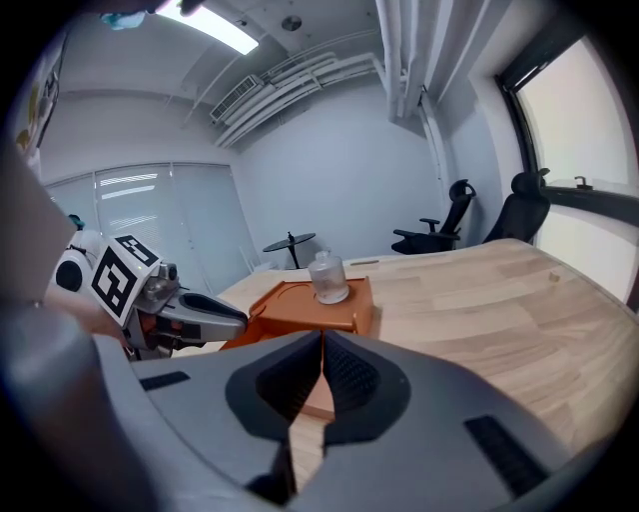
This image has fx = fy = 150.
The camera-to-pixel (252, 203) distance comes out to 2.49 meters.
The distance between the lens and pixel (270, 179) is 2.24 meters.
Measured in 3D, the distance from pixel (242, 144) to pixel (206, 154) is 0.72 meters.
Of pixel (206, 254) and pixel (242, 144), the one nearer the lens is pixel (206, 254).
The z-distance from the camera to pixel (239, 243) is 2.37 meters.
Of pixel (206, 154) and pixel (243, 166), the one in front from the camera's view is pixel (206, 154).
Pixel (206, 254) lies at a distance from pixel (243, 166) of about 1.69 meters.
